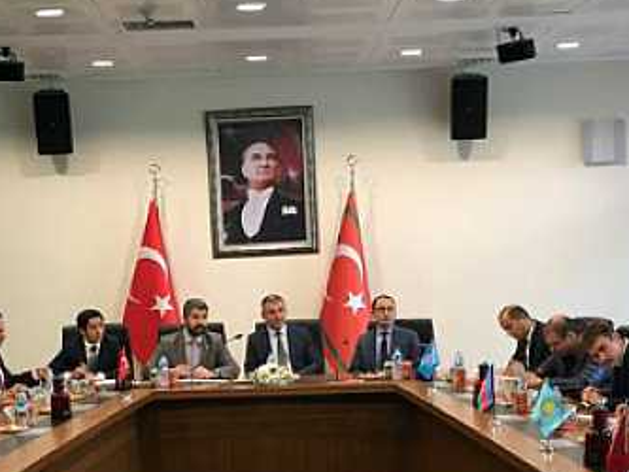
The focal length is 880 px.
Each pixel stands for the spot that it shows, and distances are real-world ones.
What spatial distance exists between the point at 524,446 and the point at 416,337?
2.38 m

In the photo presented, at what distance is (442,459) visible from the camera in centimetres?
477

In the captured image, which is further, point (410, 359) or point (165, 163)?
point (165, 163)

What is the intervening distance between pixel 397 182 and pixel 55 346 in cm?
326

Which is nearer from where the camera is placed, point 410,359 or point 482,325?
point 410,359

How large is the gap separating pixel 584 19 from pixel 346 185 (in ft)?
7.86

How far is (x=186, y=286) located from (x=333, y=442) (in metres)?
2.64

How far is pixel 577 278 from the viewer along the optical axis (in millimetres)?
7678

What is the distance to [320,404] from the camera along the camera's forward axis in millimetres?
5256

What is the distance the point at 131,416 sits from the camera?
514 centimetres

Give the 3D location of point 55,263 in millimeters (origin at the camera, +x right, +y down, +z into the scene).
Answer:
(-2223, 234, 7390)

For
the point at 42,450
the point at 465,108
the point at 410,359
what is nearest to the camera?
the point at 42,450

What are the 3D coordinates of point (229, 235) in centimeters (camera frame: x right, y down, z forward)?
(-73, -1, 744)

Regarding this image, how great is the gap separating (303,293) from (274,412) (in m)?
2.37

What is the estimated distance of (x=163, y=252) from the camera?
7256 millimetres

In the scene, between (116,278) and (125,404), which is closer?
(125,404)

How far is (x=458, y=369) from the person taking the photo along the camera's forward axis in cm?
501

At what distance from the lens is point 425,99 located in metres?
7.58

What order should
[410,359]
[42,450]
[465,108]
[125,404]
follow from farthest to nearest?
[465,108] > [410,359] > [125,404] > [42,450]

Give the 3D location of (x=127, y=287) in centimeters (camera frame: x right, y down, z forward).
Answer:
(-161, 45, 742)

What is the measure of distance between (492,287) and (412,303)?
0.68 meters

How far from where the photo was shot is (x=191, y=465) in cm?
530

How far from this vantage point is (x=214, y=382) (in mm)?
5432
